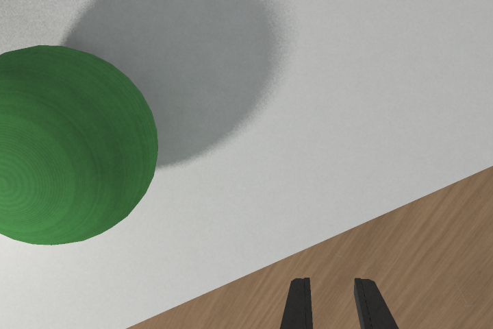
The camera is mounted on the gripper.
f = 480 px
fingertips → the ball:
3.3 in
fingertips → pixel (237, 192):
3.6 in
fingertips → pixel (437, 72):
4.0 in
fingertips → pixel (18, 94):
3.9 in
